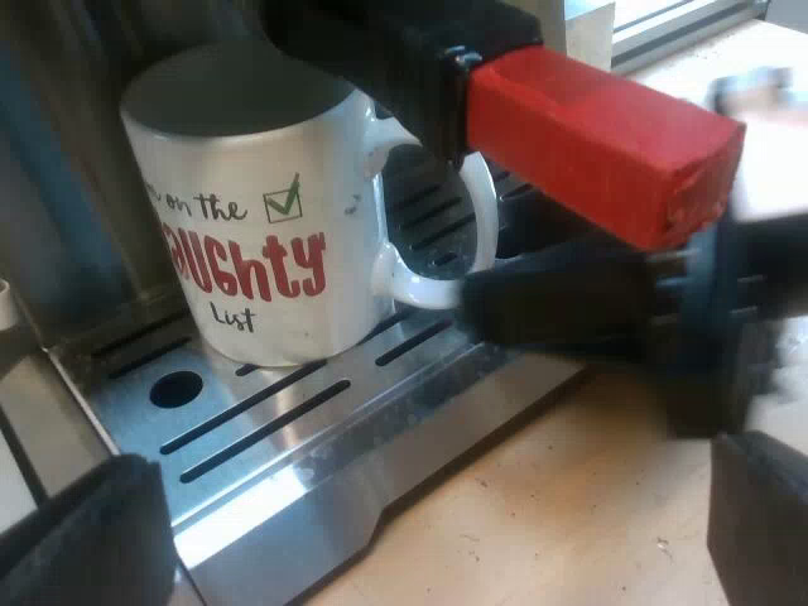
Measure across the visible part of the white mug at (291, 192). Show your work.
Actual span ≈ 11.3 cm
Edges: (238, 43), (347, 347)
Span in pixels = √((347 − 238)² + (347 − 43)²) = 323 px
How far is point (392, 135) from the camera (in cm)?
24.6
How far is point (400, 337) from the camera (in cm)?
29.0
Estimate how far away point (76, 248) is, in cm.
28.9
